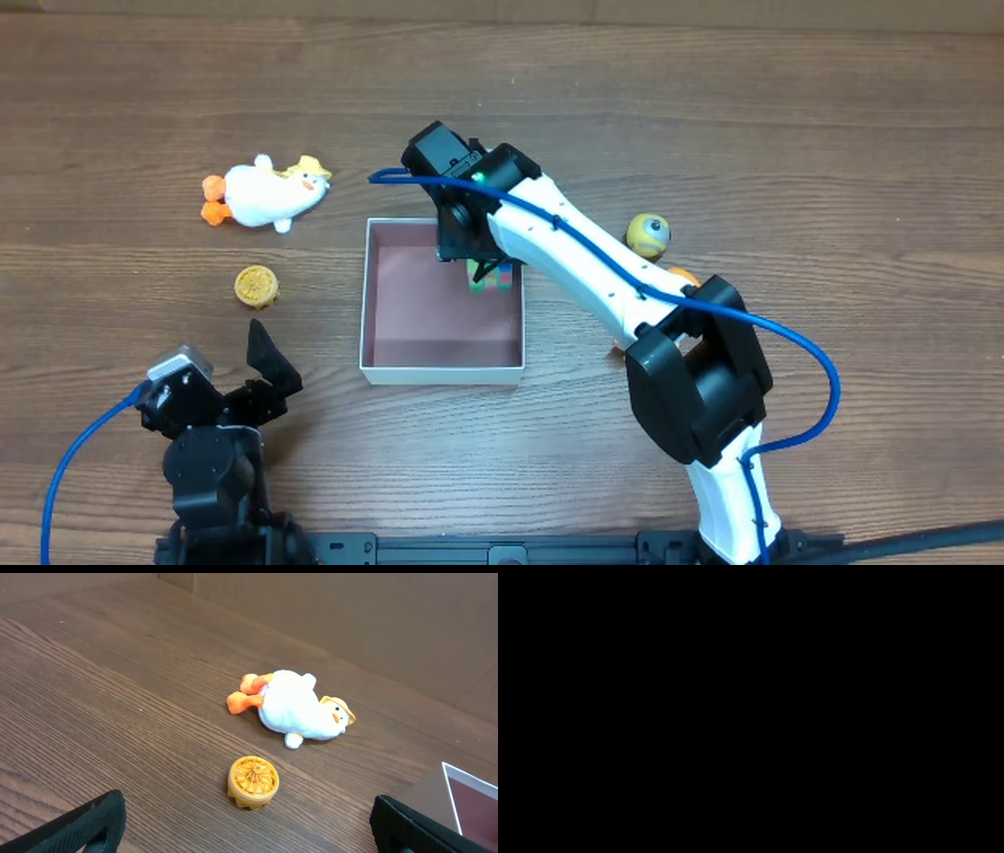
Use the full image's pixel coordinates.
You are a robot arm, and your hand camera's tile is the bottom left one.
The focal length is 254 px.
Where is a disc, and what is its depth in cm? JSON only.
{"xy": [253, 781], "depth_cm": 24.7}
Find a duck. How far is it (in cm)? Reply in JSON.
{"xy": [300, 714], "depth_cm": 30.9}
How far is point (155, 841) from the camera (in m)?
0.210
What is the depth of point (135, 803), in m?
0.229
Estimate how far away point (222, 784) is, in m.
0.266
